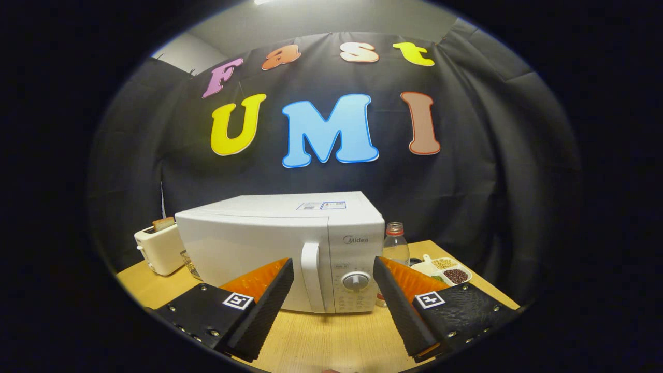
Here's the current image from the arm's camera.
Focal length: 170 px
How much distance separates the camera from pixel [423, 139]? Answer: Roughly 52.9 cm from the viewpoint.
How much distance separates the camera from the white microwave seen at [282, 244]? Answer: Roughly 20.5 cm from the viewpoint.
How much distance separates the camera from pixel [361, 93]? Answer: Roughly 53.2 cm from the viewpoint.
